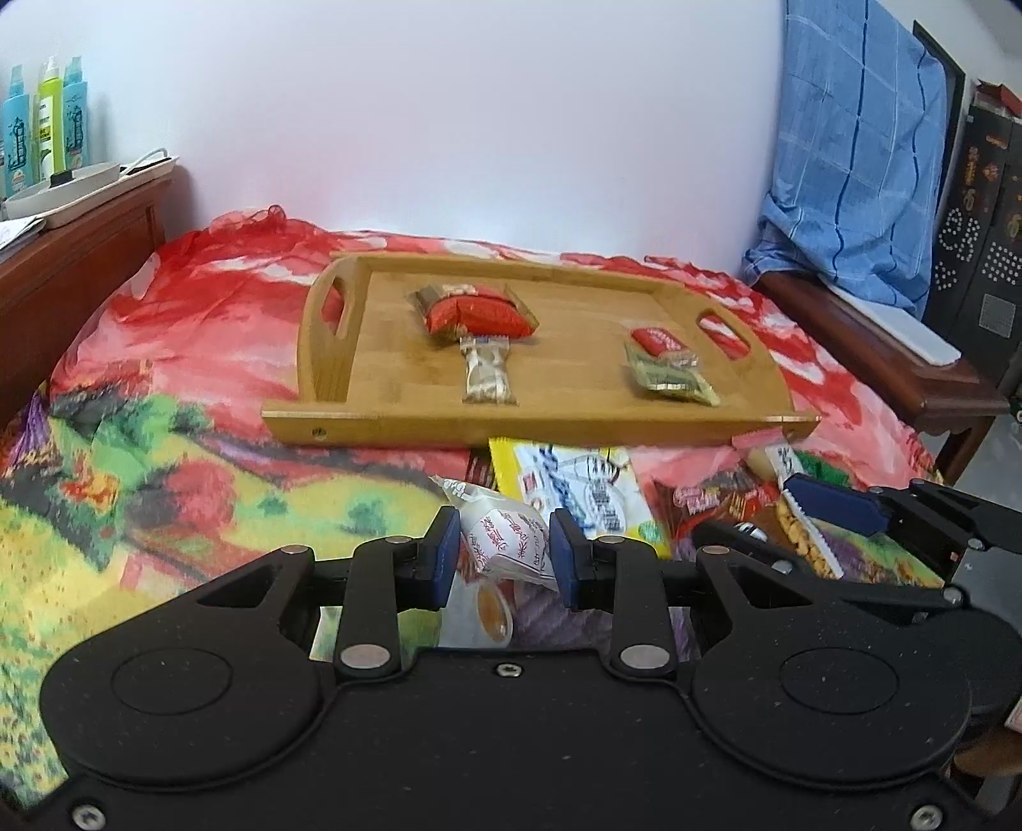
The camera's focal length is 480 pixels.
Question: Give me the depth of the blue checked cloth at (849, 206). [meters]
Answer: Roughly 0.64 m.

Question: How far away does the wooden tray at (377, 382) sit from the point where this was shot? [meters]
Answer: Roughly 0.29 m.

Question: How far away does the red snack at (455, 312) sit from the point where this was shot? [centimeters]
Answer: Roughly 33 cm.

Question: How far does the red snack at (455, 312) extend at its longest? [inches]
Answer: Roughly 3 in.

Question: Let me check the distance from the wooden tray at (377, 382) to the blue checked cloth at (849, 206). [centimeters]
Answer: Roughly 85 cm.

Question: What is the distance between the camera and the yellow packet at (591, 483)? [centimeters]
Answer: Roughly 24 cm.

